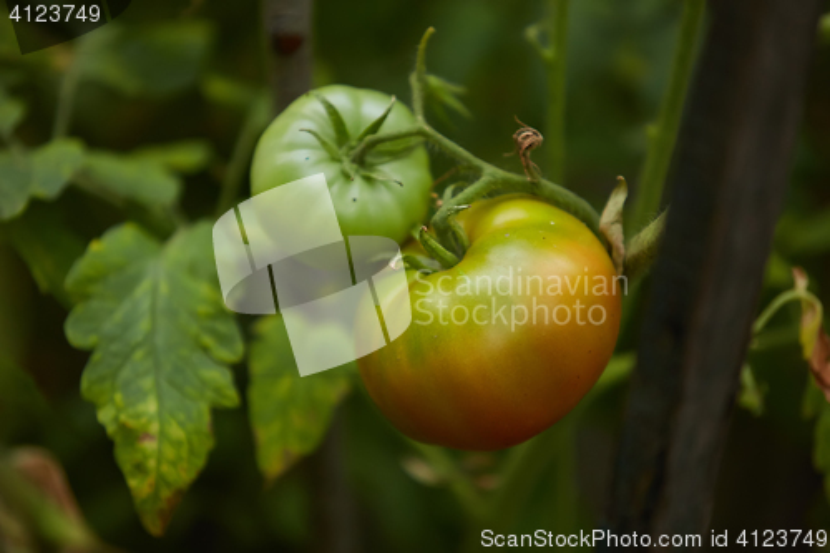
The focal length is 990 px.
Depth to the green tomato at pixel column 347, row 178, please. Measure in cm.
31.0 cm.
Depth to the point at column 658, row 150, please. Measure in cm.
36.8 cm.
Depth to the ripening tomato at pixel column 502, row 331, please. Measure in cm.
28.3 cm.
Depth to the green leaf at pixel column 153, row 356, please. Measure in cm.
34.5 cm.
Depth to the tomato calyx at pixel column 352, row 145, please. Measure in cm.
31.4 cm.
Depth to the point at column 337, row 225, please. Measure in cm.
30.7 cm.
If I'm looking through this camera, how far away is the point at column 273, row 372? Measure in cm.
39.9 cm.
